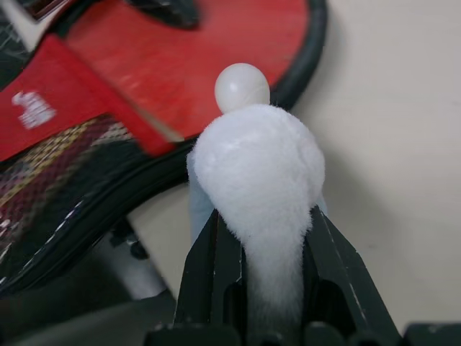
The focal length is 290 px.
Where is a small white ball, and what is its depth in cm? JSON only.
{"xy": [242, 86], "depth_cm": 9.1}
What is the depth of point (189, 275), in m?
0.06
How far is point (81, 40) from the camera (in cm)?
19.3
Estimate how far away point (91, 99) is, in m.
0.17
